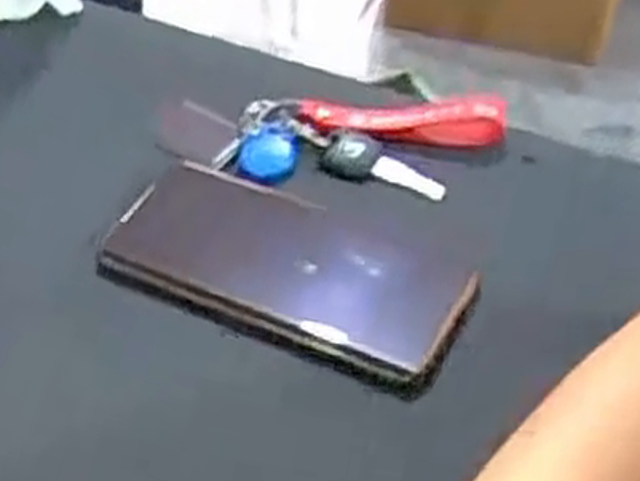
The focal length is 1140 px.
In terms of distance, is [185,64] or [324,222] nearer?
[324,222]

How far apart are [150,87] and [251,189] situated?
0.371 feet

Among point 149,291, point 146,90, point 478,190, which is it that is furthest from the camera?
point 146,90

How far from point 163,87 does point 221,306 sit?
0.544 ft

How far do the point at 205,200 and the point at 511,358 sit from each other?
173 millimetres

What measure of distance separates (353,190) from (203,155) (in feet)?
0.291

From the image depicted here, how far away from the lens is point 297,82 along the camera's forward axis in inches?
24.59

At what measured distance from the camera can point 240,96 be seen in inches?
24.37

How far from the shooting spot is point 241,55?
2.058ft

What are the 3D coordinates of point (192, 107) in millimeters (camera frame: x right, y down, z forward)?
(-64, -67, 578)

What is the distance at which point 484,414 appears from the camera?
57.7 centimetres

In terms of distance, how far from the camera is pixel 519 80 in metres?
1.902

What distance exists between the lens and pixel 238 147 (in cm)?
56.7

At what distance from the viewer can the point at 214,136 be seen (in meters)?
0.580

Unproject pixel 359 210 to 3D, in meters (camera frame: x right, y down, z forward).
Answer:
(0.019, -0.014, 0.544)

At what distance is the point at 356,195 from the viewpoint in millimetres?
546

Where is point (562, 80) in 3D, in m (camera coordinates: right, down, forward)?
(0.415, -0.272, 1.979)

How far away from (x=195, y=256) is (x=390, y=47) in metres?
1.790

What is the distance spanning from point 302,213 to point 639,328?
18.0 centimetres

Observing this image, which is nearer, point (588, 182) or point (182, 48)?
point (588, 182)

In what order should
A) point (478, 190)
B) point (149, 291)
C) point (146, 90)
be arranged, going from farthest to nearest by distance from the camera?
point (146, 90)
point (478, 190)
point (149, 291)

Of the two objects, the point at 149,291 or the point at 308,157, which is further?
the point at 308,157

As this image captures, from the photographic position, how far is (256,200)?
0.538m
